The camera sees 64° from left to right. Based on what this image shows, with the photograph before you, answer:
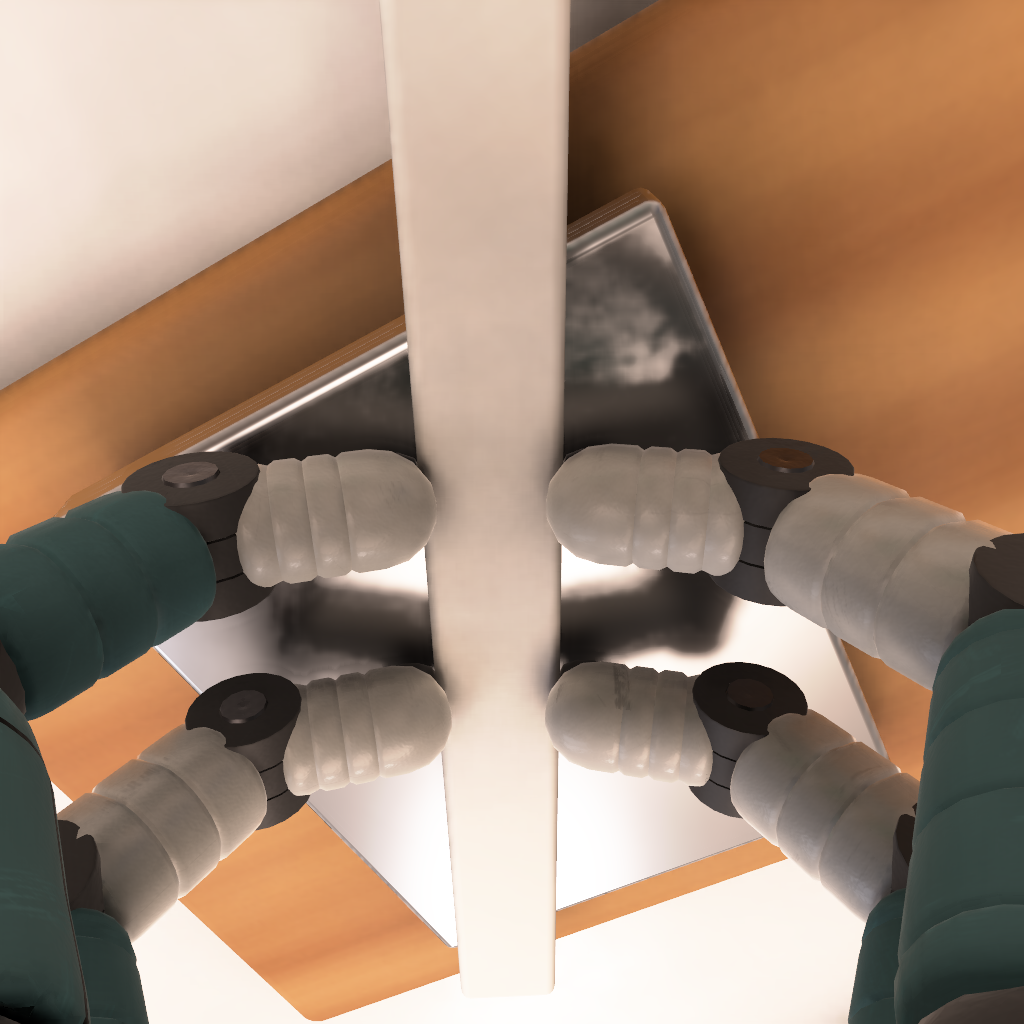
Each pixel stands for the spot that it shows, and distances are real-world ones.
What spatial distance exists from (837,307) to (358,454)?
0.078 meters

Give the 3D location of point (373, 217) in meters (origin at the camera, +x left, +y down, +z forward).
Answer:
(0.021, -0.044, 0.122)

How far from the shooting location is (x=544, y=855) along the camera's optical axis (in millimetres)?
152

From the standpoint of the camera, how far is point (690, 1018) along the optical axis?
246mm

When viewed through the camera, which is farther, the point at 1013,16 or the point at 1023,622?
the point at 1013,16

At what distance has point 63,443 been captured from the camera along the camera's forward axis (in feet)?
0.452

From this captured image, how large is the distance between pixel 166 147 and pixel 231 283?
3.0 cm

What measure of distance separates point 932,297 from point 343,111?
0.322 feet

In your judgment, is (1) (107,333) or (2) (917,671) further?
(1) (107,333)

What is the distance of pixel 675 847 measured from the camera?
6.40 inches

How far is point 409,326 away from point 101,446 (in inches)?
2.67

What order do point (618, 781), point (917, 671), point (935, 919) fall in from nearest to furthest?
point (935, 919) → point (917, 671) → point (618, 781)

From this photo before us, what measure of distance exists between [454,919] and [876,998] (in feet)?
0.352

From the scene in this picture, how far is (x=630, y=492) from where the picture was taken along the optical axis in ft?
0.333

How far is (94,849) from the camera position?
0.314ft

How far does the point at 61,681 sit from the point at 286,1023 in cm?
21.3

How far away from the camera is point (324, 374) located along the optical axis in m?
0.112

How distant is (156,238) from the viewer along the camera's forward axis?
0.142m

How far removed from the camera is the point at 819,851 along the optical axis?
0.103m

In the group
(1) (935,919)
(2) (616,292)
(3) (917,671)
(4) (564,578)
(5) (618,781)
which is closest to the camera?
(1) (935,919)

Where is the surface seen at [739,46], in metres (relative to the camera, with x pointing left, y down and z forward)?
(-0.031, -0.063, 0.112)

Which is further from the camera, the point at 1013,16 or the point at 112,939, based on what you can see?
the point at 1013,16

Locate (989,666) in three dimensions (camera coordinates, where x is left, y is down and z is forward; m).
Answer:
(-0.039, 0.013, 0.067)
